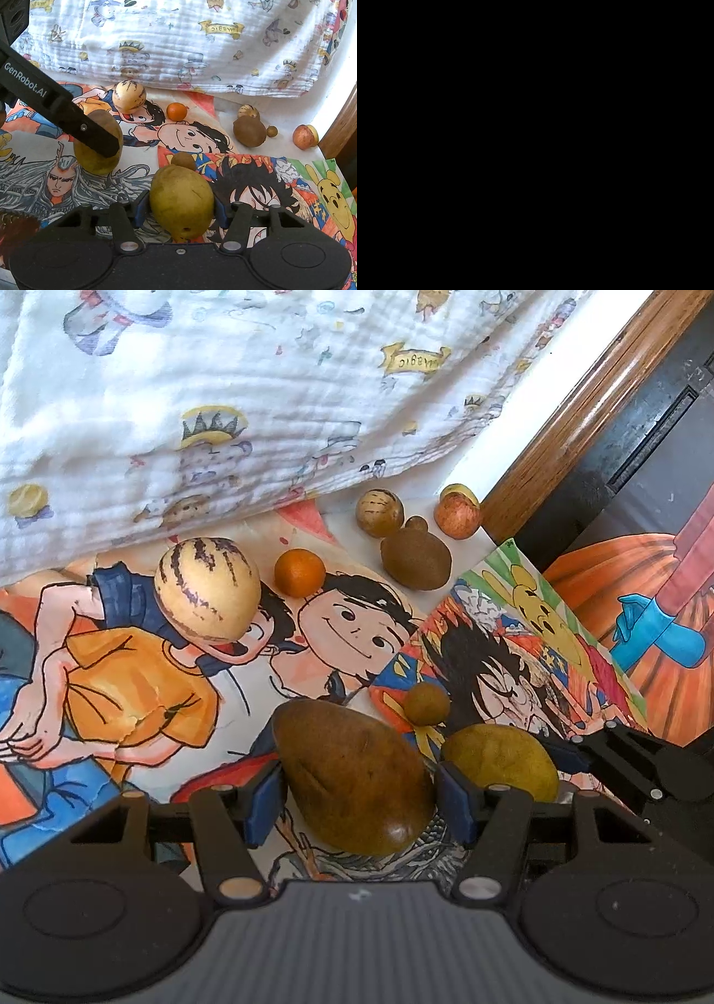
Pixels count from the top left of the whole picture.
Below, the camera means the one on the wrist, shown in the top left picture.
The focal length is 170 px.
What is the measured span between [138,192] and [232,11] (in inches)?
11.07

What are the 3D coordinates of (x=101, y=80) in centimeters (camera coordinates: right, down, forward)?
(-13.1, -11.2, 26.5)

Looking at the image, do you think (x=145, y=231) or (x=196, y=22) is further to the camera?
(x=196, y=22)

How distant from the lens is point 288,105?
1.268 ft

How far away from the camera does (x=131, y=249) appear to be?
52 millimetres

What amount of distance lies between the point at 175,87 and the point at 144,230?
23.6 cm

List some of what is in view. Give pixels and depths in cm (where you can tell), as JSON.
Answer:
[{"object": "cartoon drawings", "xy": [61, 184], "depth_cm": 14.0}, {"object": "white printed cloth", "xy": [179, 38], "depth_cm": 22.9}, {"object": "small striped fruit", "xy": [248, 111]}, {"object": "yellow-green fruit", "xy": [181, 202], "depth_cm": 10.6}, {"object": "small brown round fruit", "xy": [183, 160], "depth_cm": 18.8}]

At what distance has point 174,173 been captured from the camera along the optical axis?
0.12 metres

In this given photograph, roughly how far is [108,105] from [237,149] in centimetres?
22.0

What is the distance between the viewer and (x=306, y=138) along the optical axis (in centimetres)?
35.2

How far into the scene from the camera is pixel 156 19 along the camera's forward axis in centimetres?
20.4

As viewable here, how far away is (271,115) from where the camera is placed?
0.40 metres

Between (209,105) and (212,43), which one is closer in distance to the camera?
(212,43)

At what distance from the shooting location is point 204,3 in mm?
193

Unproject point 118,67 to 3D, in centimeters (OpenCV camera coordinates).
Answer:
(-9.4, -12.1, 24.3)

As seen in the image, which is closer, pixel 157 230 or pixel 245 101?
pixel 157 230

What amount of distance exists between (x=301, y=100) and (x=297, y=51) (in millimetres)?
171

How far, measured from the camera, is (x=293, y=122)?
0.42 metres
